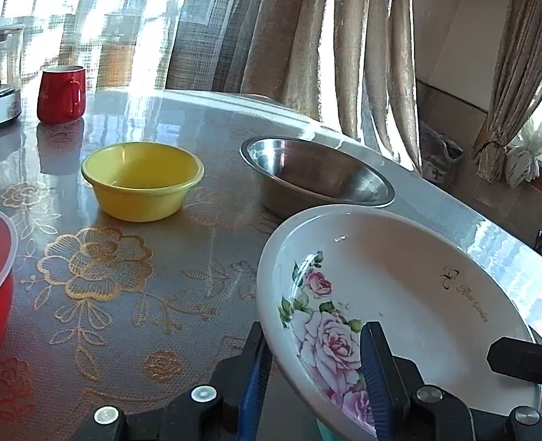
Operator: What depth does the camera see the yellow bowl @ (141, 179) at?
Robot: Maybe 12.8 inches.
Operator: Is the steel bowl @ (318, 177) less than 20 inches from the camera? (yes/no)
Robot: yes
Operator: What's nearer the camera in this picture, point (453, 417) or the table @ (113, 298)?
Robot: That's point (453, 417).
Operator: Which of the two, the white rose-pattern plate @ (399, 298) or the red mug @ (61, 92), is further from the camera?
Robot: The red mug.
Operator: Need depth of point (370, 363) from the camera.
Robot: It's about 3.6 inches away.
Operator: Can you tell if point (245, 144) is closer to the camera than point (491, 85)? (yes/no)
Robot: yes
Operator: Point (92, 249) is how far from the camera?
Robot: Estimated at 9.3 inches.
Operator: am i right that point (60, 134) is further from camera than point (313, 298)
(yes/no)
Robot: yes
